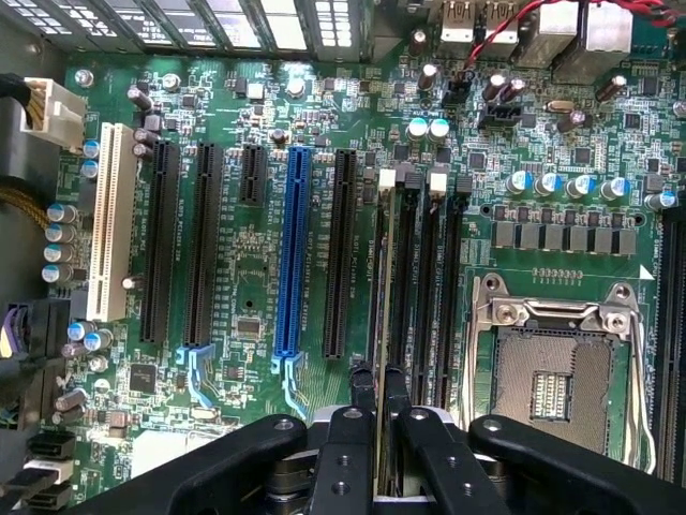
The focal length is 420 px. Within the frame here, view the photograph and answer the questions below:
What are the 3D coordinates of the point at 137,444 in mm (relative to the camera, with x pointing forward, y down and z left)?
(184, 80, 90)

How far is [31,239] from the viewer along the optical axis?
7.42 inches

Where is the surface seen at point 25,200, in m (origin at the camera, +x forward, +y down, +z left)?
(0.182, -0.027, 0.138)

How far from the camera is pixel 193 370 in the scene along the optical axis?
0.579 feet

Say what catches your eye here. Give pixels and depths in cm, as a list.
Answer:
- ram (386, 268): 18.2 cm
- motherboard (248, 268): 19.1 cm
- socket (553, 374): 18.1 cm

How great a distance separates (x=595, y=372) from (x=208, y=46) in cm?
22.3

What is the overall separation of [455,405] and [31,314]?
0.594ft

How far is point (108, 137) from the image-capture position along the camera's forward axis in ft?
0.589

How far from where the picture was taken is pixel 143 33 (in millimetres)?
180

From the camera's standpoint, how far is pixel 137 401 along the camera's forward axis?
19.3cm

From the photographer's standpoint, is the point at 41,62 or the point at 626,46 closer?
the point at 626,46

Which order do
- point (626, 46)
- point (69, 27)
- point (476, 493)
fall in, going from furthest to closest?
point (69, 27) > point (626, 46) > point (476, 493)

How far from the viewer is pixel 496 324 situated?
18.1 centimetres

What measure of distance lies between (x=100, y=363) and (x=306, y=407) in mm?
96

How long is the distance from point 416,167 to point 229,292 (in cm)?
10.1

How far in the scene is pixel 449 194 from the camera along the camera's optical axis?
0.185 m

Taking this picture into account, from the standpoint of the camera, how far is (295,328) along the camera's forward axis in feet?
0.594

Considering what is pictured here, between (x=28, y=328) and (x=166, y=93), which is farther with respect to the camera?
(x=166, y=93)
